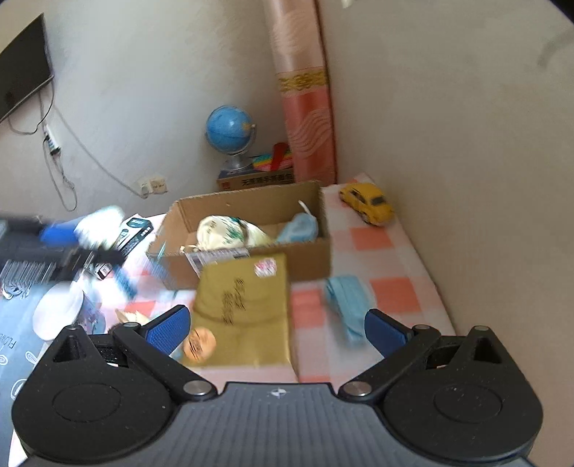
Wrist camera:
Camera-wise, the point at (393, 199) or the point at (367, 270), which is closer?
the point at (367, 270)
In this photo, does the point at (185, 240) lie less than 830 millimetres from the point the shot was taken from? Reply YES or NO.
YES
Given 300 millimetres, is the point at (362, 154) nearer the camera than that? Reply YES or NO.
NO
Need the closer of the point at (228, 166) and the point at (500, 320) to the camera.
the point at (500, 320)
Under 100 millimetres from the camera, the point at (250, 301)? Reply YES or NO.
NO
